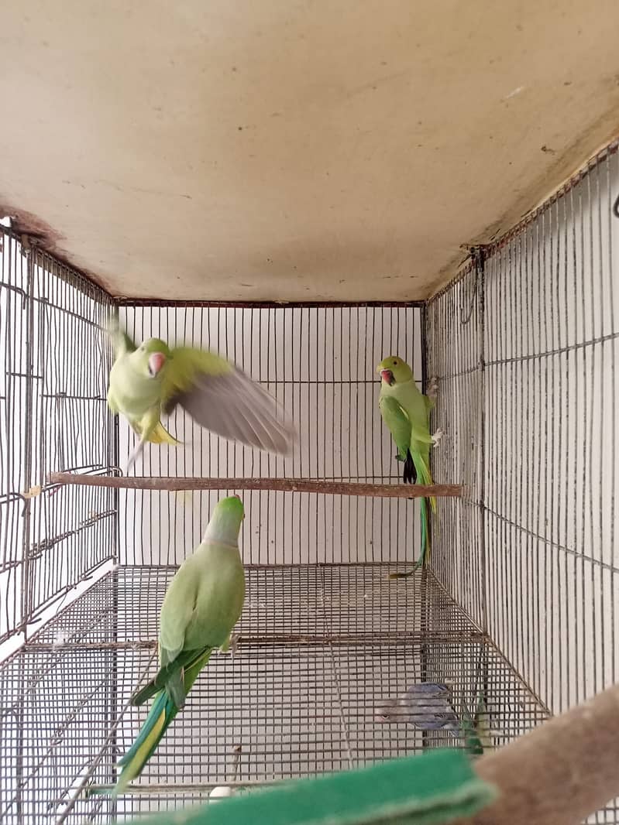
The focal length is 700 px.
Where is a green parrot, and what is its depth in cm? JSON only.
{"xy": [190, 629], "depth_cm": 76.3}
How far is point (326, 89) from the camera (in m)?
0.528
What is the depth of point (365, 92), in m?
0.532
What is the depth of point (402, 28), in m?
0.470
